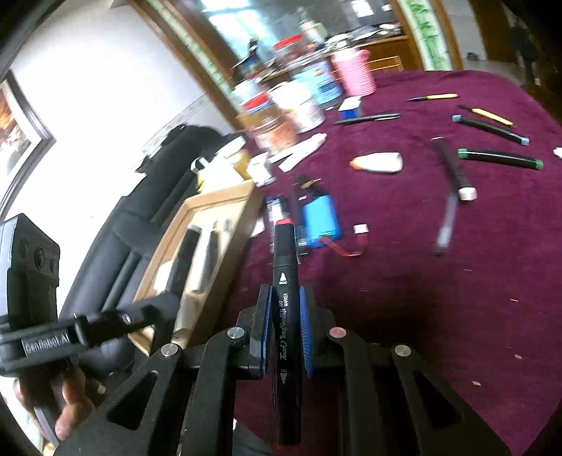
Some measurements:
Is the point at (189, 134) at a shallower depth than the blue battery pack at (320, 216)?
no

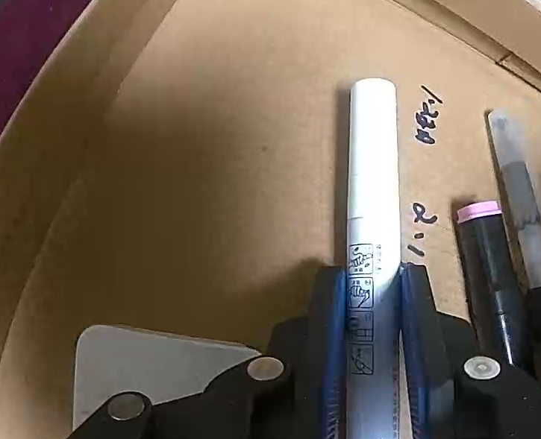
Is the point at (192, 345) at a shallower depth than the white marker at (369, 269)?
yes

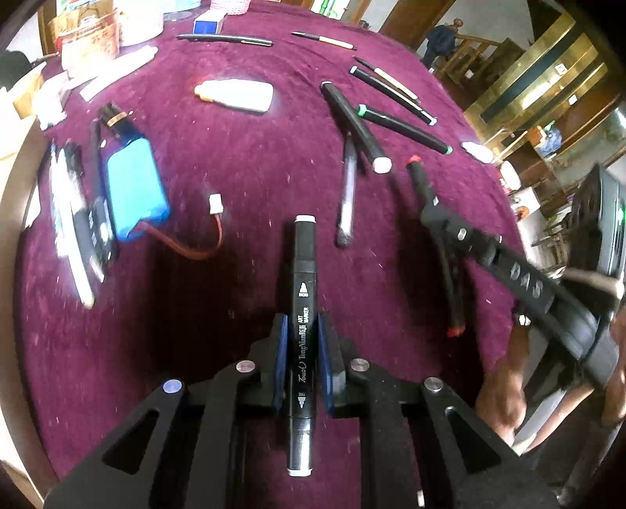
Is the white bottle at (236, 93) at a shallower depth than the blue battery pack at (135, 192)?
no

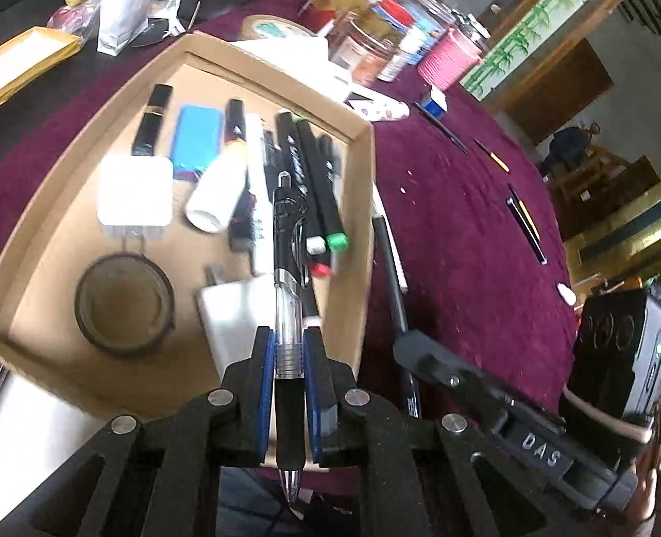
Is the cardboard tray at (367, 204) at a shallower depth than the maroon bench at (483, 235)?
yes

